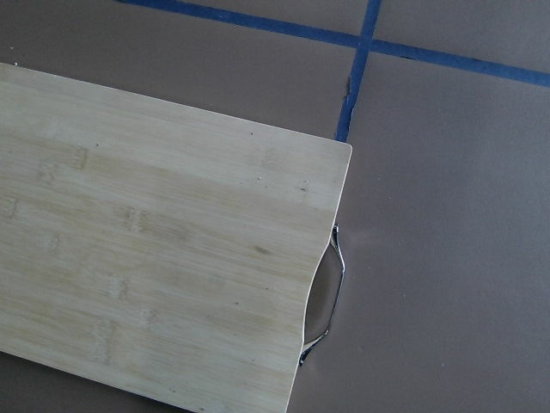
camera depth of point 138,112 = 34.0 centimeters.
Euclidean point 223,304–point 379,50 = 24.7 centimeters.
measured distance point 138,112 to point 20,141 = 10.9 centimeters.
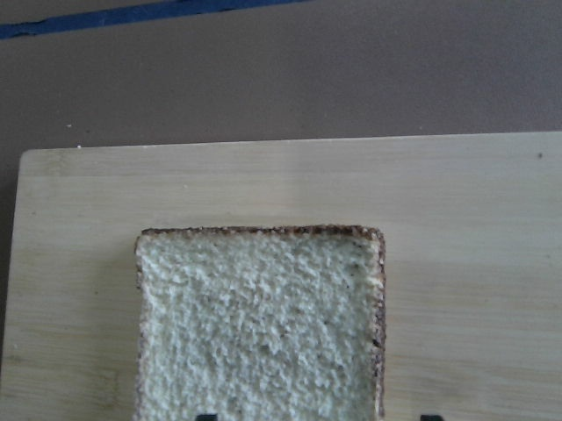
camera depth of point 366,348 = 16.1 centimeters.
Euclidean point 462,273–point 464,335 = 2.5 centimeters.
measured distance point 493,82 to point 52,35 = 24.8 centimeters.
